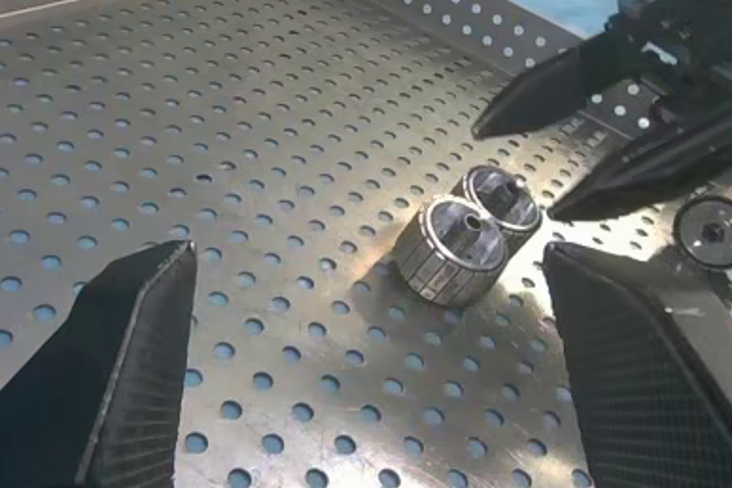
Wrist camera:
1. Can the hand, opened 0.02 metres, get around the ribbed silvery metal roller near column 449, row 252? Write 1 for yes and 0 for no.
0
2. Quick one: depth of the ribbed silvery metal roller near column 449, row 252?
246 millimetres
